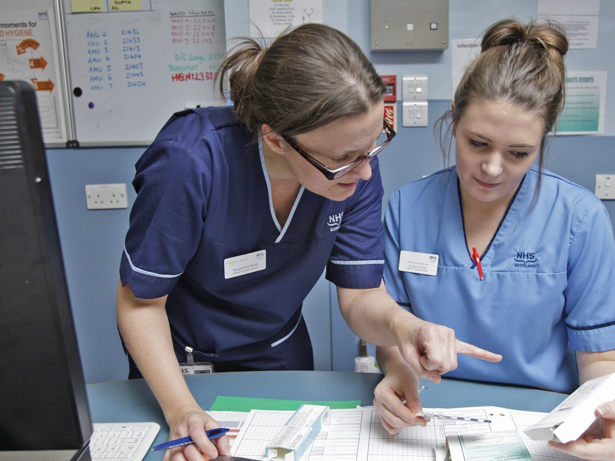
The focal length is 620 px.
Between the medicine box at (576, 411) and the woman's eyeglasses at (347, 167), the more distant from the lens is the woman's eyeglasses.
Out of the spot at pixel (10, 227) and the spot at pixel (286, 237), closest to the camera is the spot at pixel (10, 227).
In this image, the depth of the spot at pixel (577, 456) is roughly 64 centimetres.
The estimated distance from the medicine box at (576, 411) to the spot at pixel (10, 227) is 54 centimetres.
